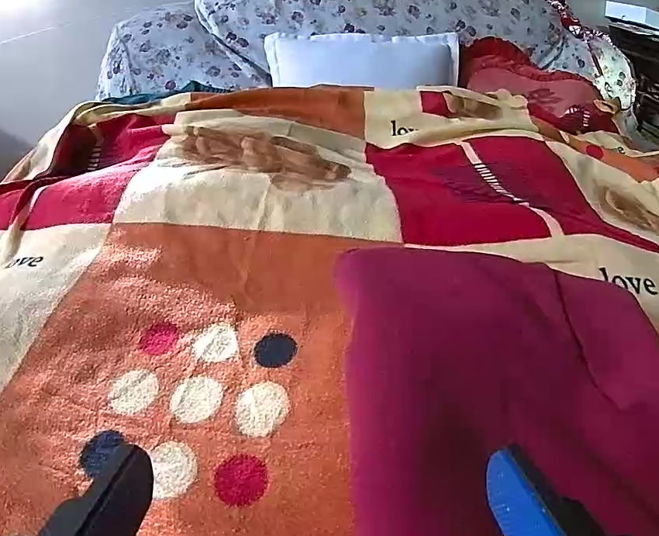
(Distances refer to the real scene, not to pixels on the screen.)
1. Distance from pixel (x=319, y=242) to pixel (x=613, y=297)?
~227 mm.
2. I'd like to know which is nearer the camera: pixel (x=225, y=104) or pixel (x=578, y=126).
Pixel (x=225, y=104).
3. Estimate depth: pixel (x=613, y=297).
~248 mm.
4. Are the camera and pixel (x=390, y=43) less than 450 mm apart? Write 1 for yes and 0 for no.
0
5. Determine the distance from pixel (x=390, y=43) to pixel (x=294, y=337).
~822 mm.
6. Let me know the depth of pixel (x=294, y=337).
~320 mm.
